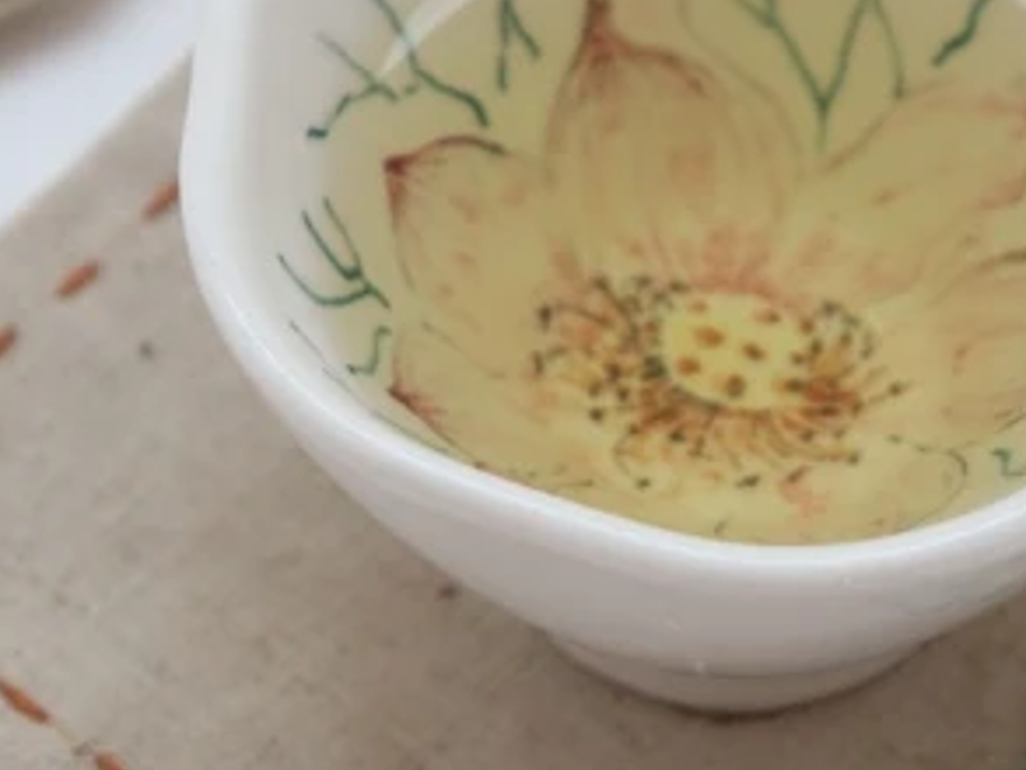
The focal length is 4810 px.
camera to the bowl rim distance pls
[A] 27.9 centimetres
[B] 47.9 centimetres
A
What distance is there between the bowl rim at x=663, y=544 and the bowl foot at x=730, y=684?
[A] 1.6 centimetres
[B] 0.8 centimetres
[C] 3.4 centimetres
C
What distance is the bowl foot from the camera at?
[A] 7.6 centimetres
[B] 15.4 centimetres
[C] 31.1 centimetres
C
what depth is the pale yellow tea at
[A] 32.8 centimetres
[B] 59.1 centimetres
A
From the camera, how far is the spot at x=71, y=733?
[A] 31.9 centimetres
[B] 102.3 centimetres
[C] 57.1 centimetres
A
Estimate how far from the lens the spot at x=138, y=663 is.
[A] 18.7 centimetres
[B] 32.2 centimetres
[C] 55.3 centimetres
B
